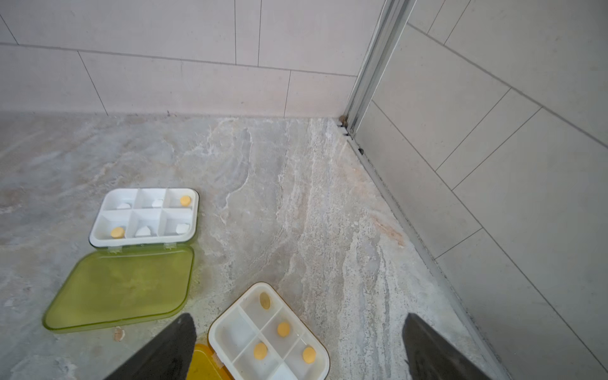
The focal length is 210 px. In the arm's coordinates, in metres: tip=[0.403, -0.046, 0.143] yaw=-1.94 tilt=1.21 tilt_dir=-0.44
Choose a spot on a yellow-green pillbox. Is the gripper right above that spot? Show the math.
Yellow-green pillbox: at (145, 217)
Spot straight below the gripper: (271, 364)
Offset right in the picture ≈ -0.147 m
Offset up in the picture ≈ 0.116 m
Picture right, in the arm's axes = (cos(yaw), sin(yaw)) = (cos(-1.94), sin(-1.94)) = (-0.361, -0.933)
Picture up, in the arm's axes = (-sin(yaw), cos(yaw)) = (0.933, -0.361)
Move = offset right × picture right + offset up × picture up = -0.147 × (-0.361, -0.933) + 0.116 × (0.933, -0.361) = (0.161, 0.095) m
New position = tip + move = (0.403, -0.046) + (0.161, 0.095) = (0.564, 0.049) m
Distance to move = √(0.161² + 0.095²) = 0.187 m
Lined up (within 0.02 m)? 0.187 ≥ 0.02, so no
